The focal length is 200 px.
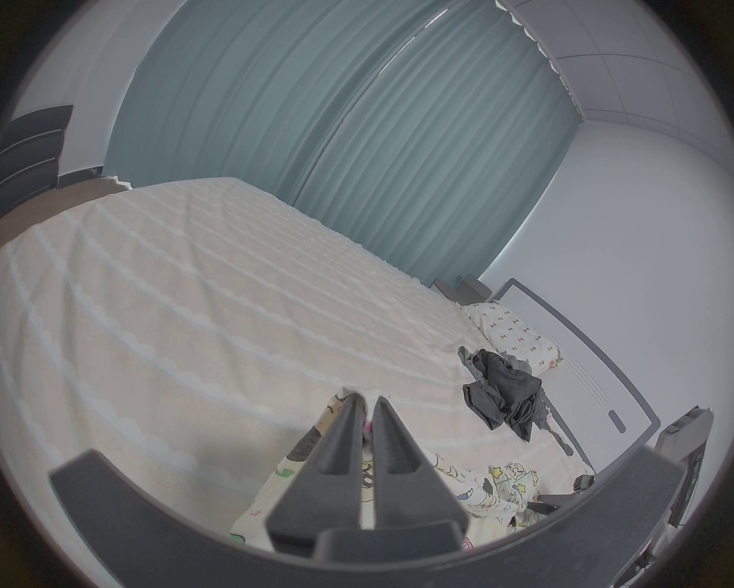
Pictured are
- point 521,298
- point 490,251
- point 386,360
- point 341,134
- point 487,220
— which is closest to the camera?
point 386,360

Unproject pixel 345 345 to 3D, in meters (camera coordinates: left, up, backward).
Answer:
(0.037, -0.092, -0.352)

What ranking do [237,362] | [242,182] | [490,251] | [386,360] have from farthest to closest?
[490,251]
[242,182]
[386,360]
[237,362]

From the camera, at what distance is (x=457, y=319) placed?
40.99 inches

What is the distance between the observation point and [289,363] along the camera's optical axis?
9.87 inches

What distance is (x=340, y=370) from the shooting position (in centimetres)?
29.4

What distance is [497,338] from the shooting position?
3.399 feet

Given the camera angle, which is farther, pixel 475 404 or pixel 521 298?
pixel 521 298

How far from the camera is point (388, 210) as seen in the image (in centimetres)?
127.4

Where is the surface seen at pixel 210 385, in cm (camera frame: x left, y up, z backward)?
(16.1, -9.4, -16.2)

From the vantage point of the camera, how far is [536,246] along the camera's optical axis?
50.96 inches

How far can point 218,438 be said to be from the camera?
0.13 meters

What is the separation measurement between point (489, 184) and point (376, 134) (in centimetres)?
93.8

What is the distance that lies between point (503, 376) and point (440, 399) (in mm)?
281

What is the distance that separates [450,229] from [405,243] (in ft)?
1.26

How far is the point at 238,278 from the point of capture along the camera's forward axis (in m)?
0.32

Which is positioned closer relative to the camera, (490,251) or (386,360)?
(386,360)

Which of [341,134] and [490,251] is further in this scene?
[490,251]

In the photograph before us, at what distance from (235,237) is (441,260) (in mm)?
1513

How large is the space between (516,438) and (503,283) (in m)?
1.41

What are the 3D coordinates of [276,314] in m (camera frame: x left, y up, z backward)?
(0.147, -0.033, -0.310)

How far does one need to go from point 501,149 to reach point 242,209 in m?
1.75

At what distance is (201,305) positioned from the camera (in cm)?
22.6
